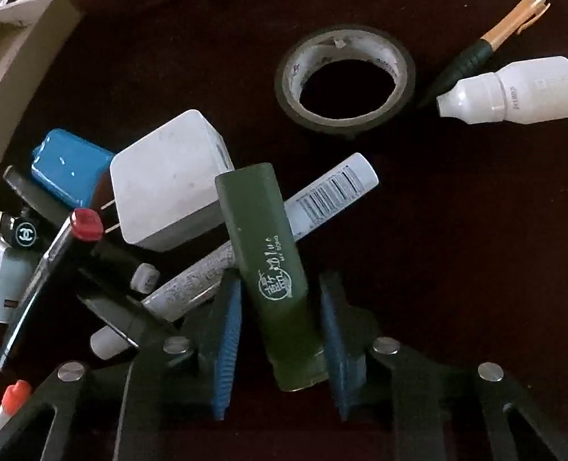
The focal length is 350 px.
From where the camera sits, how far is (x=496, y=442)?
47mm

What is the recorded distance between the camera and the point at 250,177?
4.65 inches

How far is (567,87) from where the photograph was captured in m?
0.097

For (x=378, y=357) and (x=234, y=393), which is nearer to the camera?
(x=378, y=357)

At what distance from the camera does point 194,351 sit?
7.8 centimetres

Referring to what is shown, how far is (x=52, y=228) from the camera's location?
0.159 metres

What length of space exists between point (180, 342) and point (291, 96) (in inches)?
4.00

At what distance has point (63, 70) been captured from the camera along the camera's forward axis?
211 mm

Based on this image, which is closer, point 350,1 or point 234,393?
point 234,393

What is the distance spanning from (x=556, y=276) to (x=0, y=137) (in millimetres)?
355

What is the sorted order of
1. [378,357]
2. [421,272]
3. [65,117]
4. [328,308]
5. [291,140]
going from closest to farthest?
1. [378,357]
2. [328,308]
3. [421,272]
4. [291,140]
5. [65,117]

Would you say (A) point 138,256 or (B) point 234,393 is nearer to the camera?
(B) point 234,393

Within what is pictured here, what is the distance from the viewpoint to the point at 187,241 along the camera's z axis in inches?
5.94

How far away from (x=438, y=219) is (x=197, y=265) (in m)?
0.094

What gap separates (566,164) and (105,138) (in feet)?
0.782

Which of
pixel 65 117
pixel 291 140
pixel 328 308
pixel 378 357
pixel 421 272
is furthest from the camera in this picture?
pixel 65 117

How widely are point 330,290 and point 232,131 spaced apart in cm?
9.1

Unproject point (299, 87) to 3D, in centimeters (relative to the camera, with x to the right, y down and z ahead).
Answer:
(0.7, -6.3, 14.4)

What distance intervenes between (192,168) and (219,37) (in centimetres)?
9.5

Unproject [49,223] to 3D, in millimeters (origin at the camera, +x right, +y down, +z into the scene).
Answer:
(-127, -1, 159)

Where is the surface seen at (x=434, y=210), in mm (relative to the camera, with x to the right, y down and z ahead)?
(59, -7, 128)

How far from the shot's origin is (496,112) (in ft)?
0.377

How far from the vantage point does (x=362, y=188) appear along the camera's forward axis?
0.129 meters
